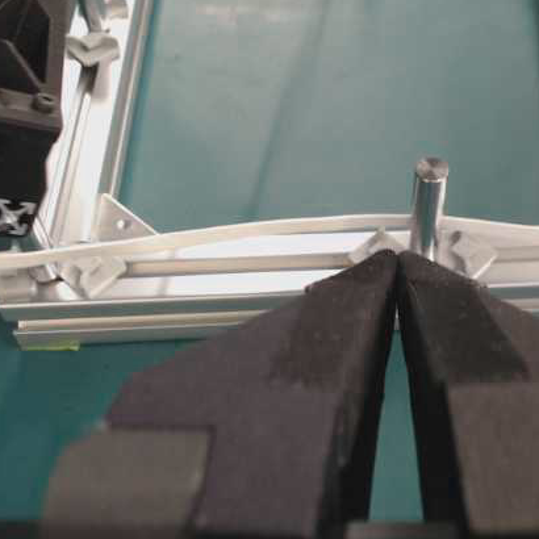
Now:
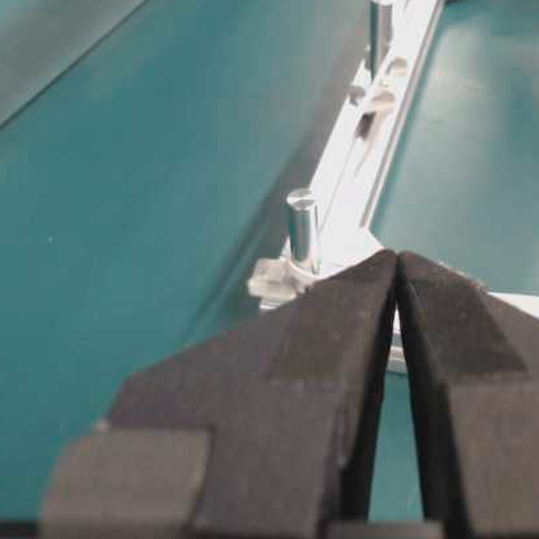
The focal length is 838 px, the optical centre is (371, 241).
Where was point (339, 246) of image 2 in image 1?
[79, 220]
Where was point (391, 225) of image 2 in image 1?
[140, 185]
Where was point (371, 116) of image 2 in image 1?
[94, 67]
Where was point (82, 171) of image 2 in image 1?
out of view
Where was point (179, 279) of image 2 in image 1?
out of view
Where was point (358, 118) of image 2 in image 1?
[78, 73]
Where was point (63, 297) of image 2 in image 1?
out of view
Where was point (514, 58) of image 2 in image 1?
out of view
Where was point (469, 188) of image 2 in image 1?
[221, 125]
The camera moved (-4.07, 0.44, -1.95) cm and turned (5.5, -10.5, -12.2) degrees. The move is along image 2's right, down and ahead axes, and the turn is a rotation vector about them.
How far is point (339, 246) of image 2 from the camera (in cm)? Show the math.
Match in image 1: (79, 220)
Lens distortion: small
Without the rotation = (79, 220) rotated by (-5.5, 10.5, 12.2) degrees = (244, 257)
Disparity in x = 244 - 339 = -95 px
Pixels from centre = 244 - 371 = -127 px
Depth = (focal length * move right - pixels from centre * move ahead) / disparity = (838 * (-4.07) - (-127) * (-1.95)) / (-95) = (-3410.66 - 247.65) / (-95) = -3658.31 / (-95) = 38.5 cm
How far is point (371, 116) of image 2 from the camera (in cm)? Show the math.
Match in image 1: (94, 67)
Lens distortion: small
Without the rotation = (94, 67) rotated by (-5.5, 10.5, 12.2) degrees = (290, 119)
Disparity in x = 290 - 371 = -81 px
Pixels from centre = 290 - 371 = -81 px
Depth = (focal length * move right - pixels from centre * move ahead) / disparity = (838 * (-4.07) - (-81) * (-1.95)) / (-81) = (-3410.66 - 157.95) / (-81) = -3568.61 / (-81) = 44.1 cm
